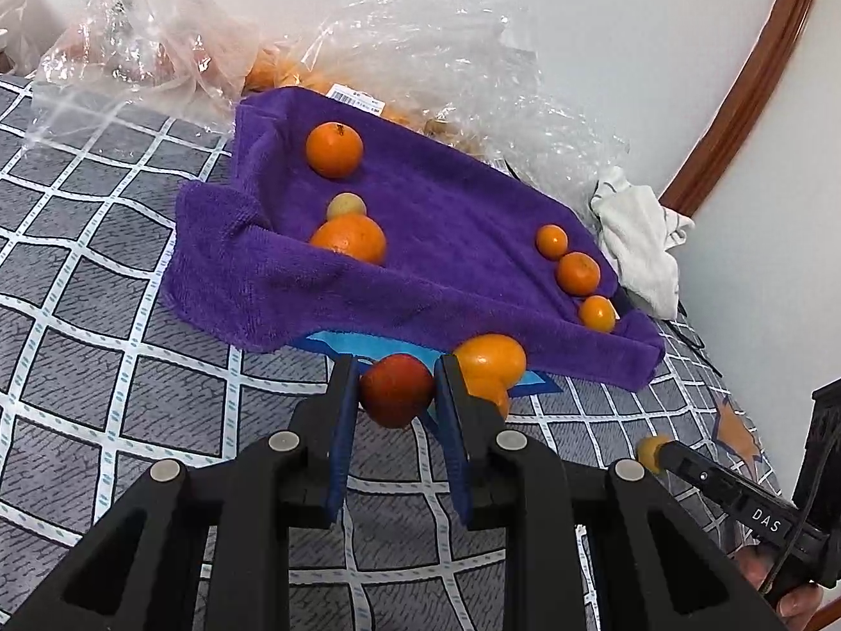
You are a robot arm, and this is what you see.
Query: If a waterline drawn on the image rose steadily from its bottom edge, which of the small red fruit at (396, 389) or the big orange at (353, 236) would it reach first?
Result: the small red fruit
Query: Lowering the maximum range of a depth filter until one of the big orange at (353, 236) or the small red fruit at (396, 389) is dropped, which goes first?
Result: the big orange
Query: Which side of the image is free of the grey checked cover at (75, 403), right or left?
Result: right
